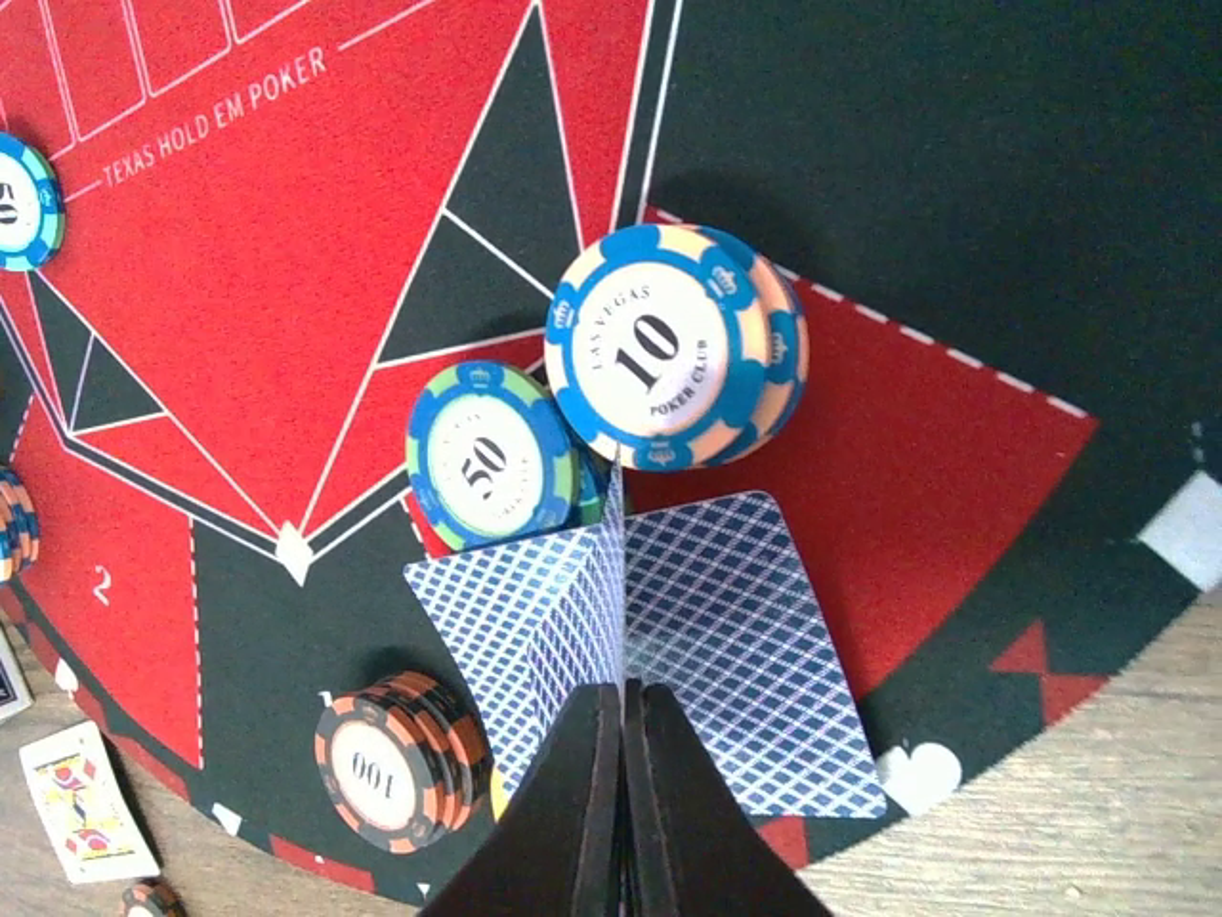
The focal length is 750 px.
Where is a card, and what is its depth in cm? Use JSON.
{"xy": [100, 845], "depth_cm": 29.1}
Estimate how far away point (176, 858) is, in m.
0.266
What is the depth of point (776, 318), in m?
0.113
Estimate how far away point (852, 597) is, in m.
0.126
